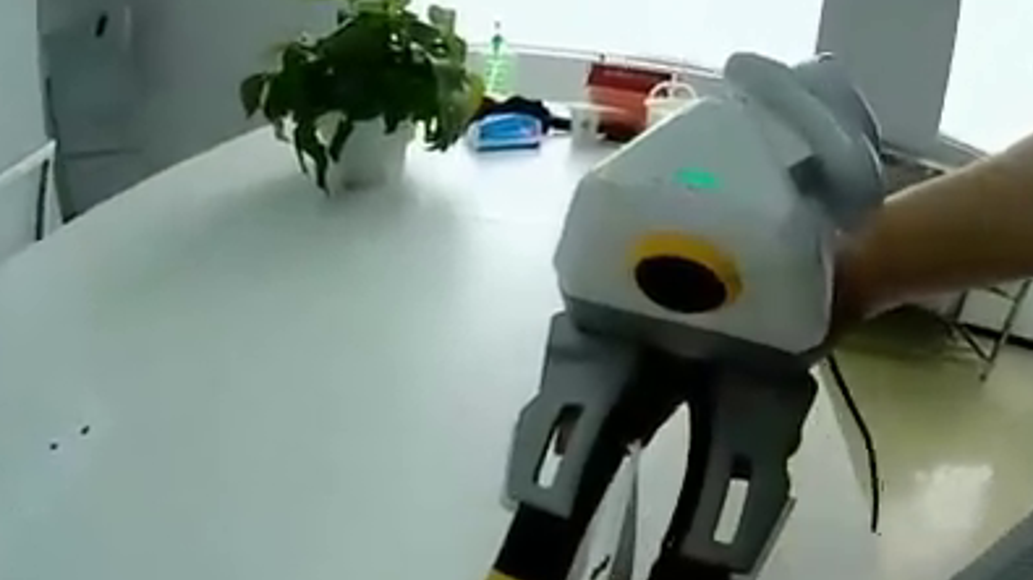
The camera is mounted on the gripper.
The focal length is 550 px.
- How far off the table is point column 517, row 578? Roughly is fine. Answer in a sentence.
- Its height is 5 inches.
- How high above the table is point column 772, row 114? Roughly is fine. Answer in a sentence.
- Its height is 10 inches.
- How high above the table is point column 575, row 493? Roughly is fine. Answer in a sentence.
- Its height is 6 inches.
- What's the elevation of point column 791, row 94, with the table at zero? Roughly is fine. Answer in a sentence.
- It's 10 inches up.
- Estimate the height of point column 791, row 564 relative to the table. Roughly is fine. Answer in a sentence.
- It's 0 inches up.
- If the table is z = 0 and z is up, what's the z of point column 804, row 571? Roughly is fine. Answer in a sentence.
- It's 0 inches up.
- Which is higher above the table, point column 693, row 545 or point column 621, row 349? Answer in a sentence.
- Point column 621, row 349 is higher.
